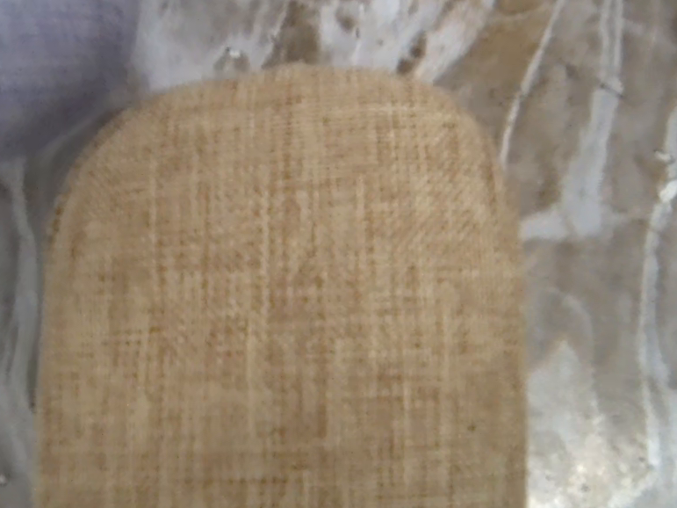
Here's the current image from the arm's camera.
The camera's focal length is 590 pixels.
<question>What's the camera's distance to pixel column 140, row 94? In centimeters, please.</question>
<answer>9.9 centimeters or so.</answer>
<question>From where this photo was taken, how far away is the tan case at column 278, row 392? In centimeters, please.</question>
<answer>I'd say 6.3 centimeters.</answer>
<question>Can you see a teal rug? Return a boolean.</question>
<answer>False</answer>
